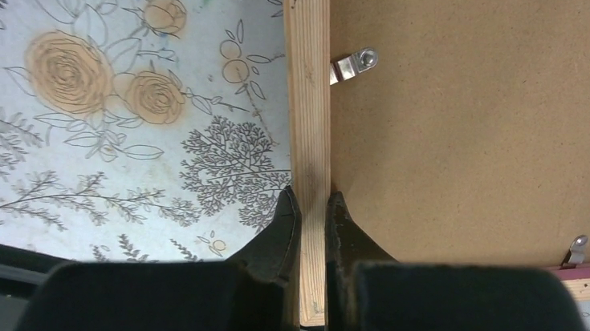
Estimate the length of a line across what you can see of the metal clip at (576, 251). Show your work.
Physical size ≈ 2.2 cm
Opposite edges: (569, 268), (585, 235)
Size in the image = √((585 - 569)² + (268 - 235)²) = 37 px
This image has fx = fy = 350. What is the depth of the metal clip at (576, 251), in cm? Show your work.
Distance from the camera = focal length · physical size / size in the image = 350 · 2.2 / 37 = 20.8 cm
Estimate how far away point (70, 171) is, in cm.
18.4
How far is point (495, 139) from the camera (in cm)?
17.6
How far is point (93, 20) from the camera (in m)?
0.155
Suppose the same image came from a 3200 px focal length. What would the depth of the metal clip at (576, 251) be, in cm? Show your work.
Distance from the camera = focal length · physical size / size in the image = 3200 · 2.2 / 37 = 190.3 cm
